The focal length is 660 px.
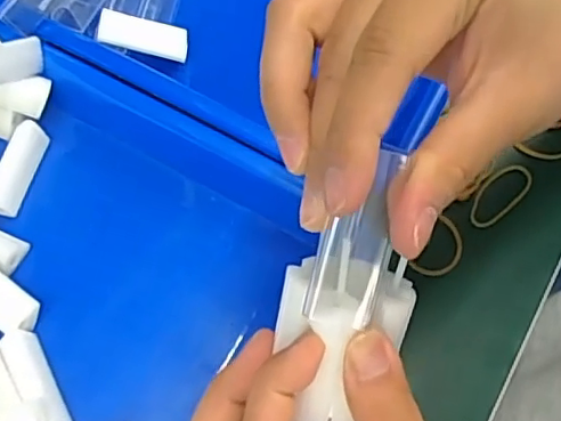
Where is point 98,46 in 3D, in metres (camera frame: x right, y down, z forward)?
(-0.093, -0.084, 0.337)

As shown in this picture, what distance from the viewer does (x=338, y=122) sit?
0.566ft

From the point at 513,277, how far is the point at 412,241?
0.524 feet

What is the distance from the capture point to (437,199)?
0.181 m

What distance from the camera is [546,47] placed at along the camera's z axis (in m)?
0.191

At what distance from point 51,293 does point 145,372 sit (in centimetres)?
5.7

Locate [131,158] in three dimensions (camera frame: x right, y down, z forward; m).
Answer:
(-0.076, -0.027, 0.337)

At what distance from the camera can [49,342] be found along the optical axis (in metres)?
0.293

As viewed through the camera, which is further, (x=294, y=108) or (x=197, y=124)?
(x=197, y=124)

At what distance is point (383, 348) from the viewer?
7.76 inches

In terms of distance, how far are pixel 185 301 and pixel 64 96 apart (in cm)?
12.6

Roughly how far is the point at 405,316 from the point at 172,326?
0.133 m

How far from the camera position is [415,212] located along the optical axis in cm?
17.8

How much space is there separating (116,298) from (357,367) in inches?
5.92

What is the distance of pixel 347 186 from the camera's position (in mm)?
171

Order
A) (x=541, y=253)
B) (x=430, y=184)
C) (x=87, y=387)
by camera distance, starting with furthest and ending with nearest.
(x=541, y=253), (x=87, y=387), (x=430, y=184)

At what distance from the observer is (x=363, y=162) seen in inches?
6.67

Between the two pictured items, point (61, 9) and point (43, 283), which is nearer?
point (43, 283)

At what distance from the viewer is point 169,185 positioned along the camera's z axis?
0.331 metres

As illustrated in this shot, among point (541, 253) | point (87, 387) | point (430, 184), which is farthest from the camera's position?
point (541, 253)

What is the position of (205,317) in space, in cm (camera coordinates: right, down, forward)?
(-3.4, 5.0, 30.6)

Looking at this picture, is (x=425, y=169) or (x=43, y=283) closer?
(x=425, y=169)

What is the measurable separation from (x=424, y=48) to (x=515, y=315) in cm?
18.3
